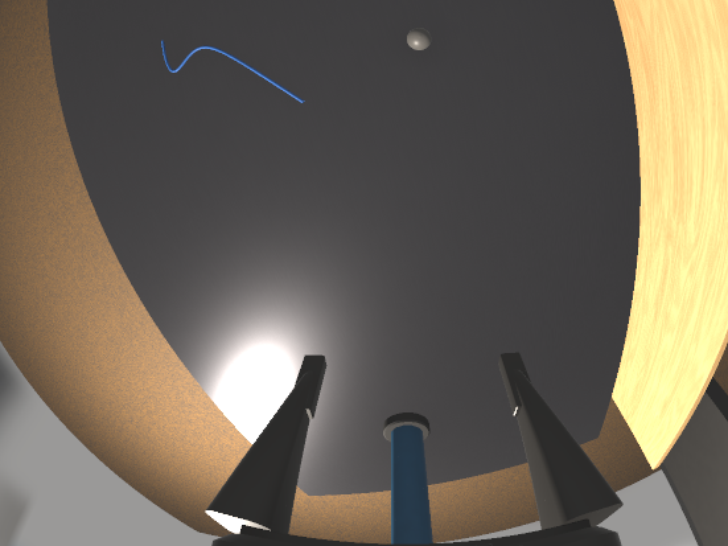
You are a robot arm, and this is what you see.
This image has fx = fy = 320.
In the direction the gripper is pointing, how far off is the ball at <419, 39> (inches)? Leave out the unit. 9.4
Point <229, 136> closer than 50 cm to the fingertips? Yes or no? yes
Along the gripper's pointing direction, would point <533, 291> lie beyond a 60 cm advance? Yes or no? no
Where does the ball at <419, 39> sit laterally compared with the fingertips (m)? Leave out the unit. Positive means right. 0.011
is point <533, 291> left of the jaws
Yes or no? no
